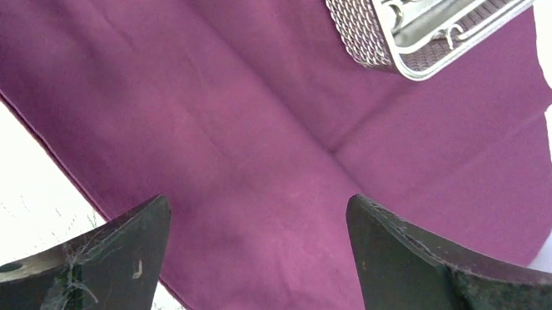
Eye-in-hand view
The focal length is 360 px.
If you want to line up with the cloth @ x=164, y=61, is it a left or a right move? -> left
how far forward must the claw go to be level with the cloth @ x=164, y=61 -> 128 millimetres
